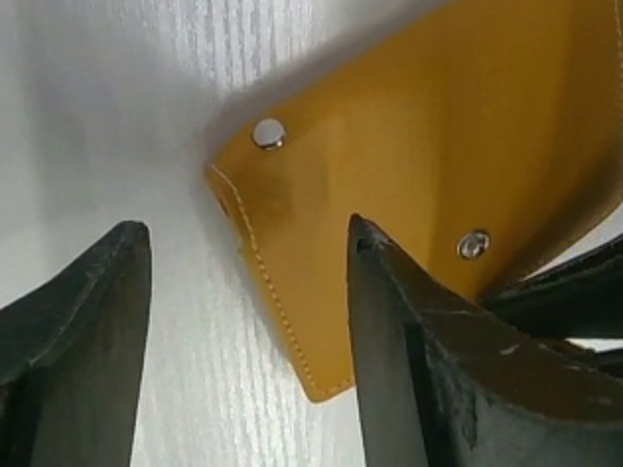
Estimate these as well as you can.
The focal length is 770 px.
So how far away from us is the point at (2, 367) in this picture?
About 7.8 cm.

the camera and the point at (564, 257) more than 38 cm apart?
Nope.

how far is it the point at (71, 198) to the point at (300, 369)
About 7.2 cm.

